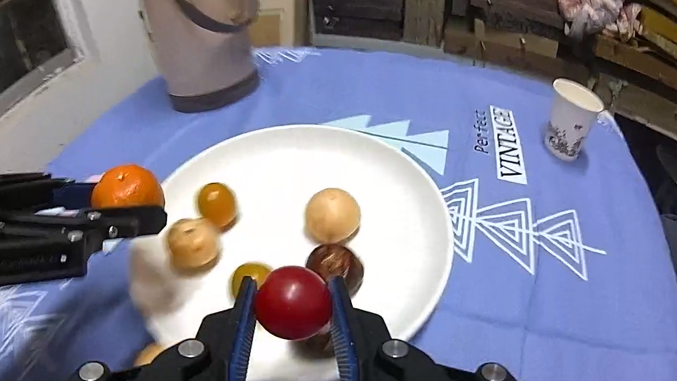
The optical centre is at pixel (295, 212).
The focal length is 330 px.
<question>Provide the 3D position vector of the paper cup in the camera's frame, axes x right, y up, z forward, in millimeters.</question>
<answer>(331, 72, 296)</answer>
